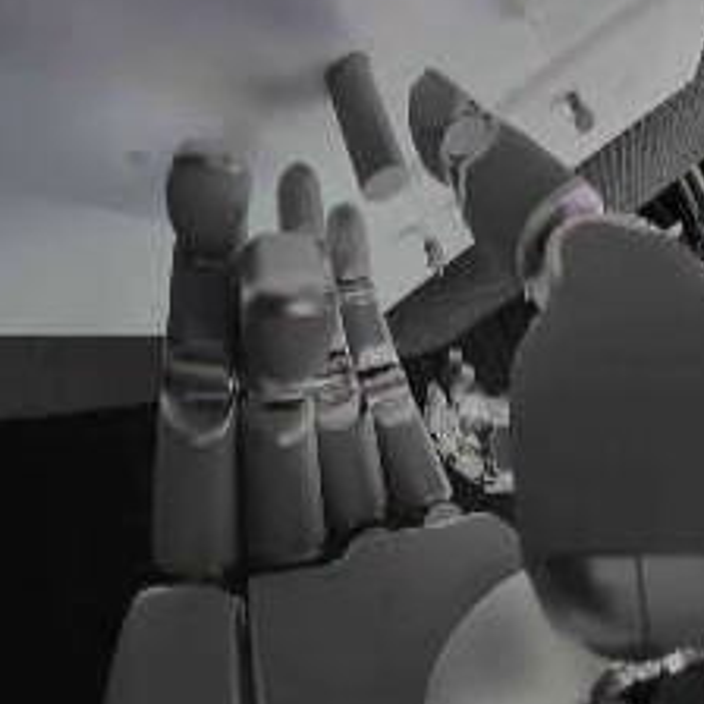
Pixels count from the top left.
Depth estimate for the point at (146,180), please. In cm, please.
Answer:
15.4
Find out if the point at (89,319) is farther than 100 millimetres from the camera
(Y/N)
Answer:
Y
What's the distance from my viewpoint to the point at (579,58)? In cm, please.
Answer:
16.9
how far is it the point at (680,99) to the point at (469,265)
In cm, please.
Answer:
25.4
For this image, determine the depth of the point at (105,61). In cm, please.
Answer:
10.6
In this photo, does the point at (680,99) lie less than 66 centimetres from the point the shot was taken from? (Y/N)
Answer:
Y
